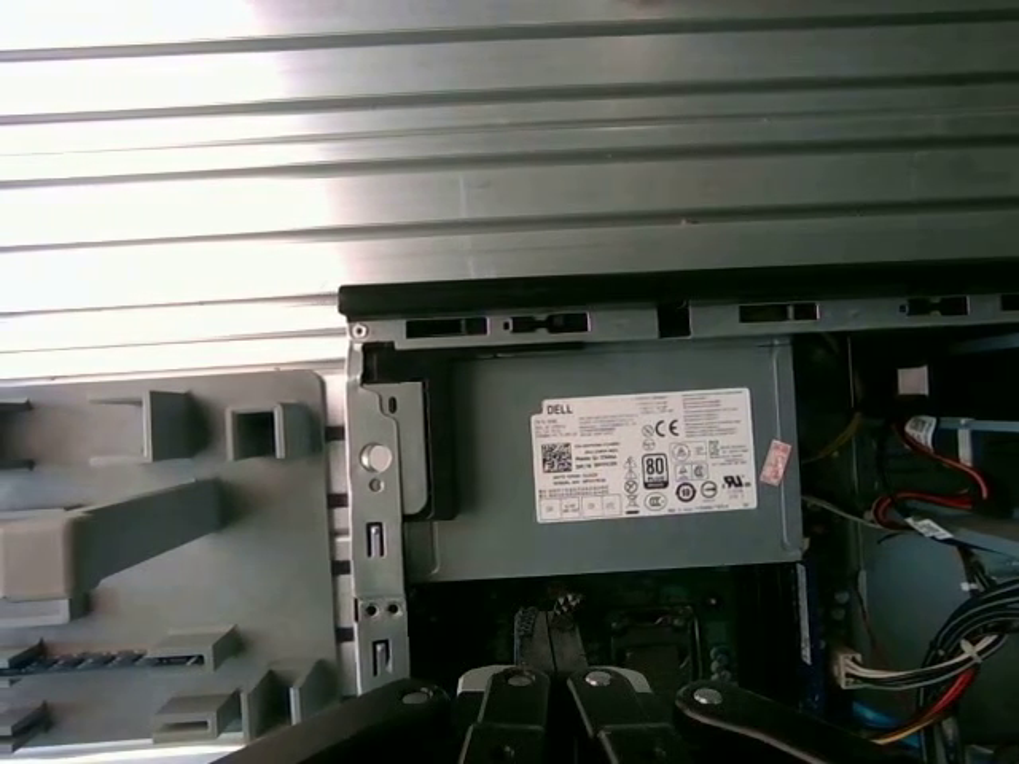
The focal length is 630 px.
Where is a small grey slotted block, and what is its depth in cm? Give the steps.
Position in the image: (167, 413)
Edge pixels: (139, 397), (144, 462)
Size in the image = √((144 - 139)² + (462 - 397)²) = 65 px
Physical size ≈ 3.4 cm
Depth = focal length · physical size / size in the image = 630 · 3.4 / 65 = 33.0 cm
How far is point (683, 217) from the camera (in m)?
0.380
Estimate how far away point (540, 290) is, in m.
0.207
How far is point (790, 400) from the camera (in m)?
0.220
